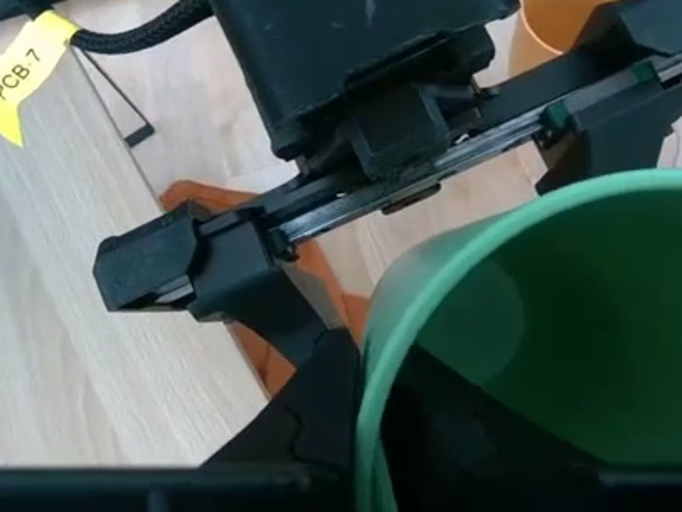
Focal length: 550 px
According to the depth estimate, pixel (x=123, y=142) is 12 inches from the camera.
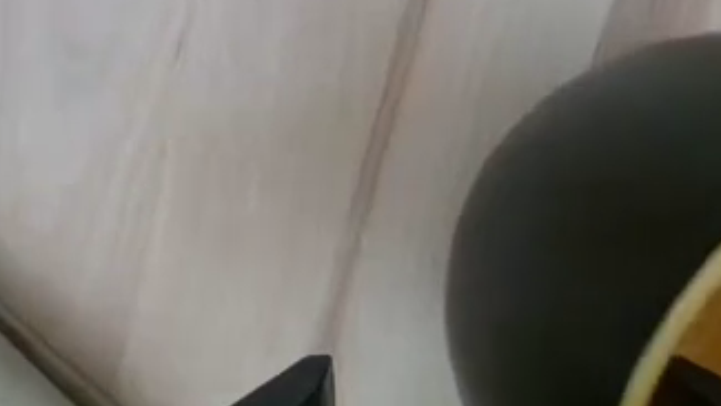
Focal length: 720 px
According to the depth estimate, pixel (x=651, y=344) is 3 inches from the camera.
